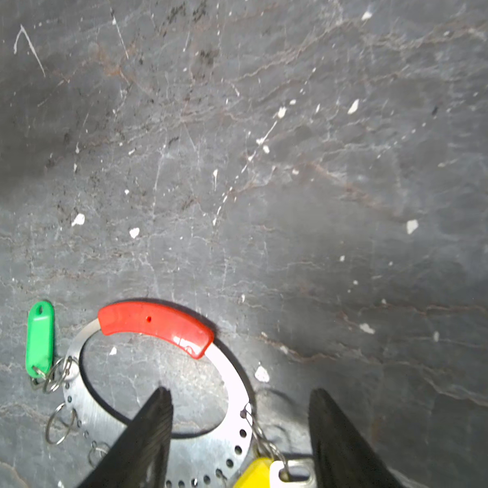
> Exercise: find the lateral displacement from the fingertips to the green tag. I need it in m.
0.138 meters to the left to line up with the green tag.
> Advance the TCP 0.1 meters along its approach direction: would it remain short of the green tag? Reply YES or NO.
NO.
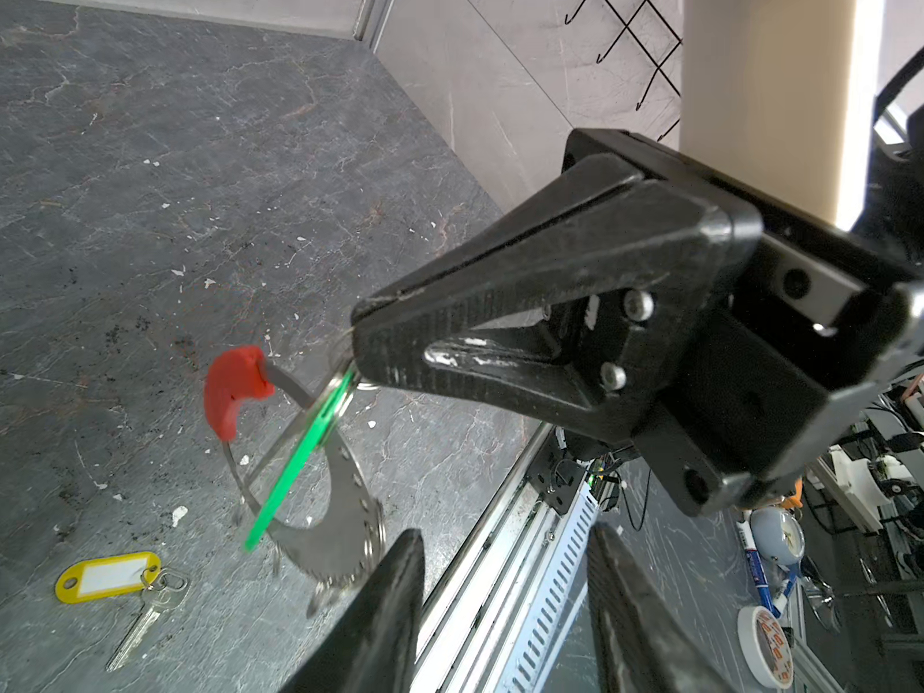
> Exercise: find the lateral displacement from the fingertips to the small silver metal key. I need it in m.
0.233 meters to the left to line up with the small silver metal key.
> Advance the TCP 0.2 meters along its approach direction: would it remain short of the small silver metal key? Reply YES or NO.
NO.
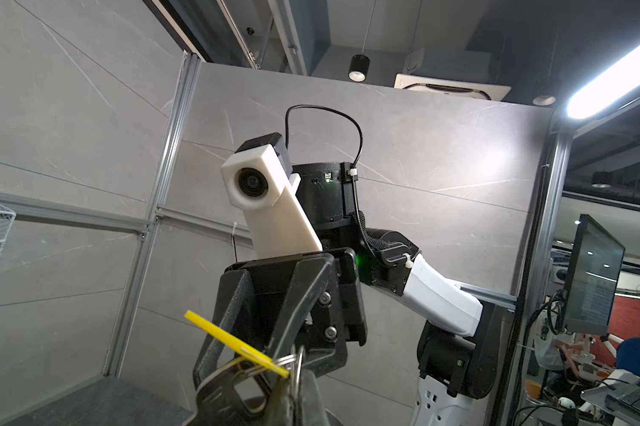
> Exercise: find the lateral displacement from the fingertips to the yellow-tagged key. I need it in m.
0.035 meters to the left to line up with the yellow-tagged key.
> Advance the TCP 0.009 meters along its approach direction: would it remain short of the yellow-tagged key? Reply YES or NO.
YES.
